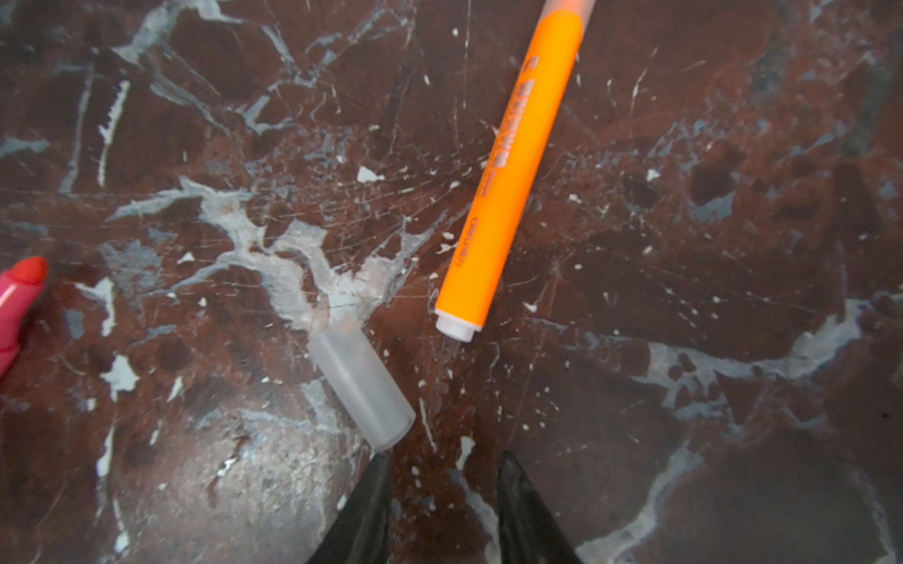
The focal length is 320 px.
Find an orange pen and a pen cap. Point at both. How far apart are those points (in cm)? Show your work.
Orange pen: at (503, 191), depth ≈ 9.4 cm
Pen cap: at (343, 353), depth ≈ 10.2 cm
Difference across the image ≈ 6.8 cm
Depth difference = 10.2 - 9.4 = 0.8 cm
Straight-line distance = sqrt(difference across the image^2 + depth difference^2) = sqrt(6.8^2 + 0.8^2) = 6.8 cm
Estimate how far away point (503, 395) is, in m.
0.106
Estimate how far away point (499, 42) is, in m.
0.109
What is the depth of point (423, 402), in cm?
10.4
